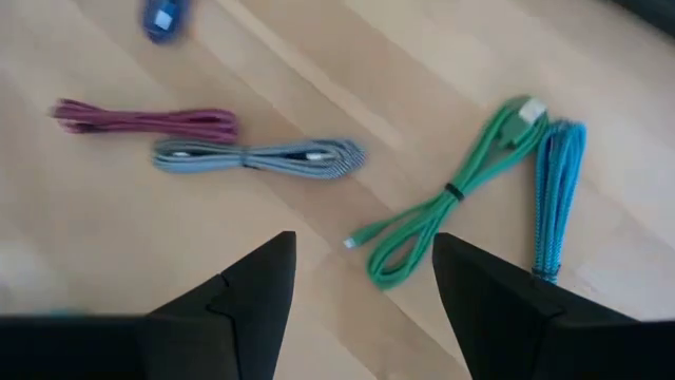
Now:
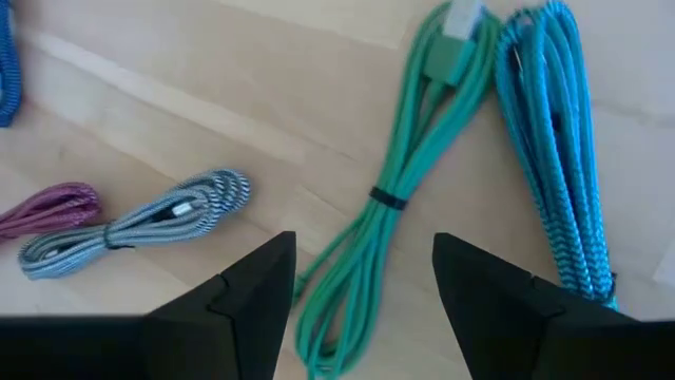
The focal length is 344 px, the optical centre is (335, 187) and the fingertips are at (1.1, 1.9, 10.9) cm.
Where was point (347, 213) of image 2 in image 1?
[423, 194]
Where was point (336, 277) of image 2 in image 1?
[410, 229]
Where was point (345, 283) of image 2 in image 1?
[413, 235]
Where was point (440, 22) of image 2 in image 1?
[518, 107]
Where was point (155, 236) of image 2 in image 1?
[286, 168]
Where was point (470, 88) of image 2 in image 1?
[523, 149]
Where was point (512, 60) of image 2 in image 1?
[549, 143]
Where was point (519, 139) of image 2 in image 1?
[539, 183]
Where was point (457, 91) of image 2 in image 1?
[516, 148]
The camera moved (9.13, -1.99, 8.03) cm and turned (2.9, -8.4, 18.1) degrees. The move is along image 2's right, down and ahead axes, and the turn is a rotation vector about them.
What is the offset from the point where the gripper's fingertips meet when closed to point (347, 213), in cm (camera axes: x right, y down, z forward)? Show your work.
In image 1: (423, 194)
Lens distortion: small
With the camera's turn undone = (423, 194) rotated by (-2.9, 8.4, -18.1) degrees = (479, 175)
Shift in x = 479 - 347 = 132 px
Pixels from centre = 479 - 335 = 144 px
Depth = (focal length * move right - pixels from centre * move ahead) / shift = (344 * 9.13 - 144 * 8.03) / 132 = (3140.72 - 1156.32) / 132 = 1984.4 / 132 = 15.0 cm
Right of the camera = (x - centre x) * depth / focal length = (347 - 335) * 15.0 / 344 = 0.5 cm
Down from the camera = (y - centre y) * depth / focal length = (213 - 187) * 15.0 / 344 = 1.1 cm
From the fingertips = (right, down, depth) - fingertips = (0.5, 1.1, 15.0) - (1.1, 1.9, 10.9) = (-0.6, -0.8, 4.1) cm
Would the fingertips close on that exact spot? no
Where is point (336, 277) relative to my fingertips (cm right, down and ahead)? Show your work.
In image 1: (410, 229)
Lens distortion: small
With the camera's turn undone = (410, 229) rotated by (-2.9, 8.4, -18.1) degrees = (478, 214)
Shift in x = 478 - 336 = 142 px
Pixels from centre = 478 - 335 = 143 px
Depth = (focal length * move right - pixels from centre * move ahead) / shift = (344 * 9.13 - 143 * 8.03) / 142 = (3140.72 - 1148.29) / 142 = 1992.43 / 142 = 14.0 cm
Right of the camera = (x - centre x) * depth / focal length = (336 - 335) * 14.0 / 344 = 0.0 cm
Down from the camera = (y - centre y) * depth / focal length = (277 - 187) * 14.0 / 344 = 3.7 cm
From the fingertips = (right, down, depth) - fingertips = (0.0, 3.7, 14.0) - (1.1, 1.9, 10.9) = (-1.1, 1.8, 3.1) cm
Would the fingertips close on that exact spot? no
